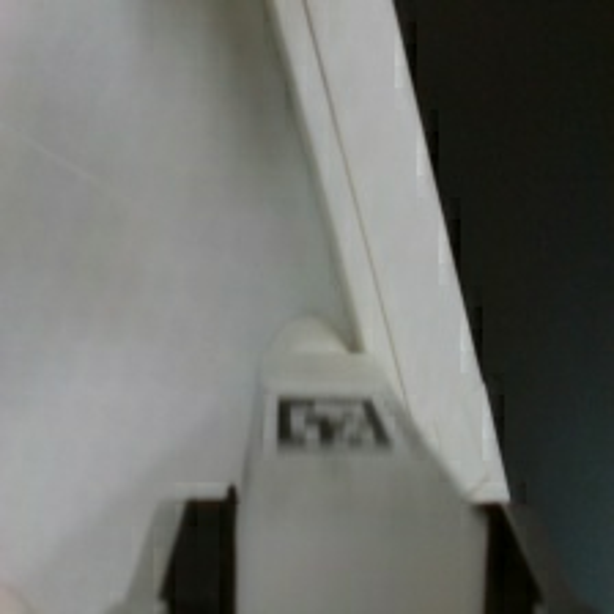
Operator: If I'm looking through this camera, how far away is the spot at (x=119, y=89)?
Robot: I'd estimate 13.2 centimetres.
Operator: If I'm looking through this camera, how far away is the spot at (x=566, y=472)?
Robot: I'd estimate 15.9 centimetres.
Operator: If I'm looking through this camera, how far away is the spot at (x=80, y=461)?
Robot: I'd estimate 14.1 centimetres.
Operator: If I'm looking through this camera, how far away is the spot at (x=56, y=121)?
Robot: I'd estimate 13.2 centimetres.
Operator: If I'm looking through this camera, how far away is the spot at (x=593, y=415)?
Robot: I'd estimate 15.8 centimetres.
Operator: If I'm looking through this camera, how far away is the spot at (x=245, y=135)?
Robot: I'd estimate 13.7 centimetres.
